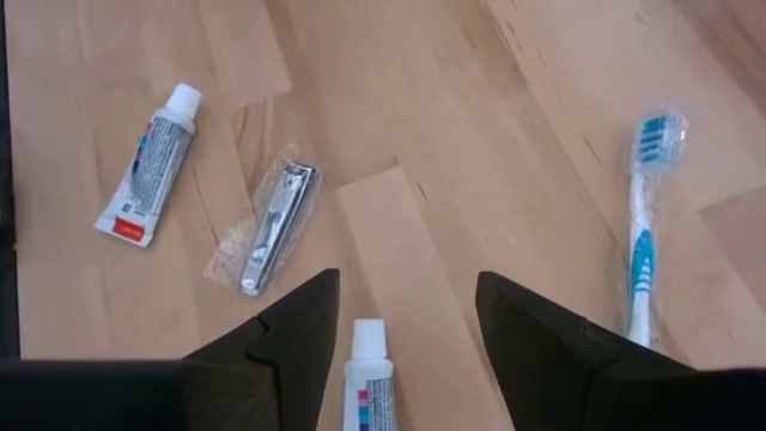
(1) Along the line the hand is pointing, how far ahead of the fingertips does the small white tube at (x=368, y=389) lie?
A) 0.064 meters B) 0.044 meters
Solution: B
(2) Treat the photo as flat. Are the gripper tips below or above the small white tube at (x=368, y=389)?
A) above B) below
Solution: A
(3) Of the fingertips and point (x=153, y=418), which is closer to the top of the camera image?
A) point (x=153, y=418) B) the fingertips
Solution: B
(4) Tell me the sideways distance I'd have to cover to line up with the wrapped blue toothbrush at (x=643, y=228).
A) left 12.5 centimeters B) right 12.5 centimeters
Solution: B
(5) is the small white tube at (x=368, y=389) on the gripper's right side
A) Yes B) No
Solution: B
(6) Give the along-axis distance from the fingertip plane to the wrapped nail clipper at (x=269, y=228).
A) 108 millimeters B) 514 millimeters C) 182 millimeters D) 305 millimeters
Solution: A
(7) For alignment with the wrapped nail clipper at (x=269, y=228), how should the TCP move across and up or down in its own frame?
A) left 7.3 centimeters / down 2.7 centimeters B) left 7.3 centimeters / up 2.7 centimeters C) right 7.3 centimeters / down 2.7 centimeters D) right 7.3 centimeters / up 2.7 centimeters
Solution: A
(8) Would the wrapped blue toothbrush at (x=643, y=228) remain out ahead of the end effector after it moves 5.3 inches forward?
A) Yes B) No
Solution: B
